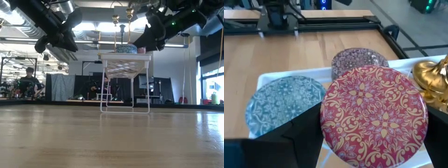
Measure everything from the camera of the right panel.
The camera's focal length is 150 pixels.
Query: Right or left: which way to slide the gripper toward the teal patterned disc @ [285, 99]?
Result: Left
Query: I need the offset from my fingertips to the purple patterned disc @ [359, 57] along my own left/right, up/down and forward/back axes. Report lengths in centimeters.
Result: Left: 1.0 centimetres, up: 2.4 centimetres and forward: 6.5 centimetres
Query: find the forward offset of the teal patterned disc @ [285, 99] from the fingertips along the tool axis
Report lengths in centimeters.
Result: 0.9 centimetres
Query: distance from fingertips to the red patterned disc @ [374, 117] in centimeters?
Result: 2.6 centimetres
